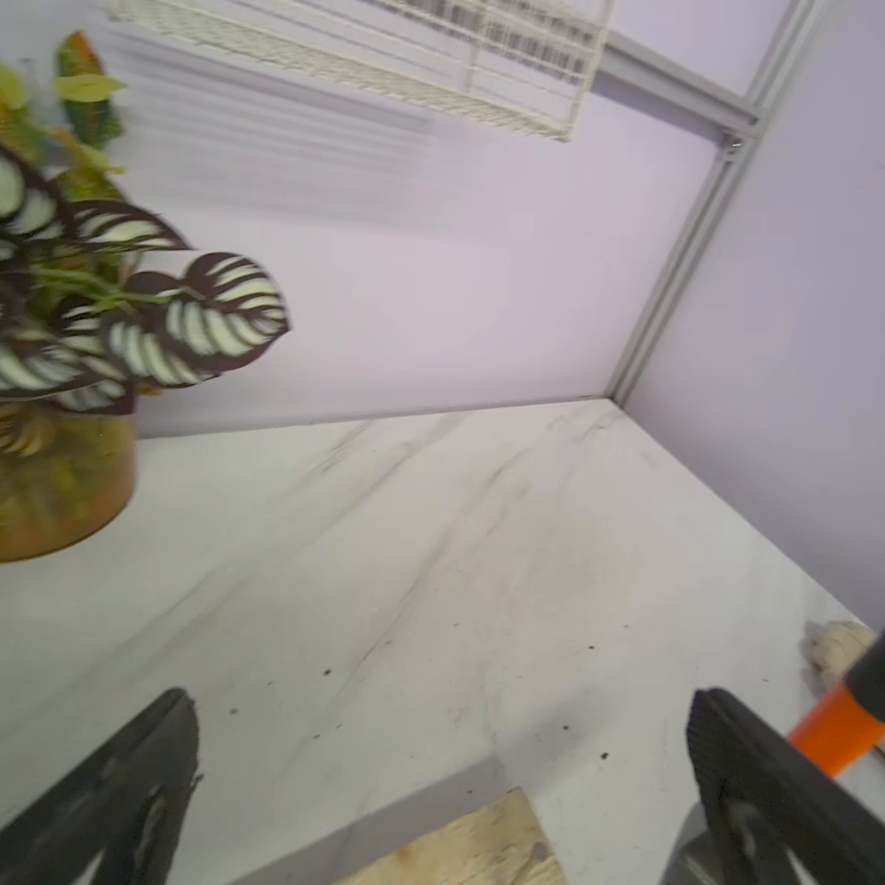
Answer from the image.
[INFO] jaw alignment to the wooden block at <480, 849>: 15 mm right and 201 mm down.
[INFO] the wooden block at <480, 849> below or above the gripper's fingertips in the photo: Below.
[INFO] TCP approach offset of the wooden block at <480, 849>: 74 mm.
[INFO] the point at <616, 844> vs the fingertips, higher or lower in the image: Lower.
